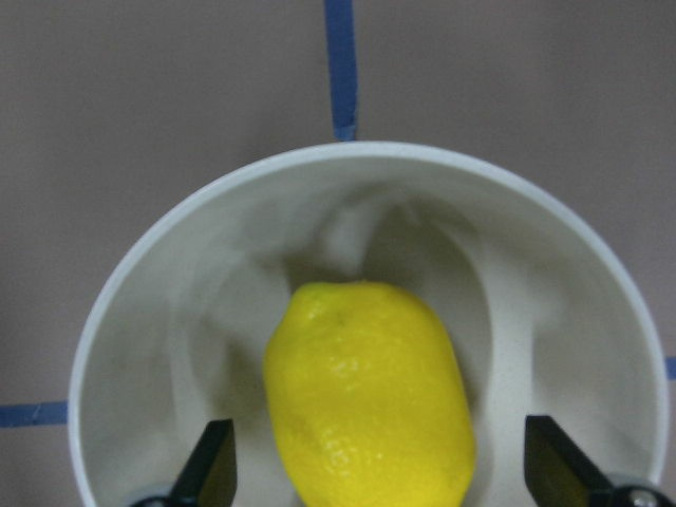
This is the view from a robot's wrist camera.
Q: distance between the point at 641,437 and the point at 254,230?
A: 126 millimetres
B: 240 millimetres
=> A
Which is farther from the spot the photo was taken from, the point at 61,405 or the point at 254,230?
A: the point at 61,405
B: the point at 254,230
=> A
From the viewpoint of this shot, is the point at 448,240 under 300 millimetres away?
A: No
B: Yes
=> B
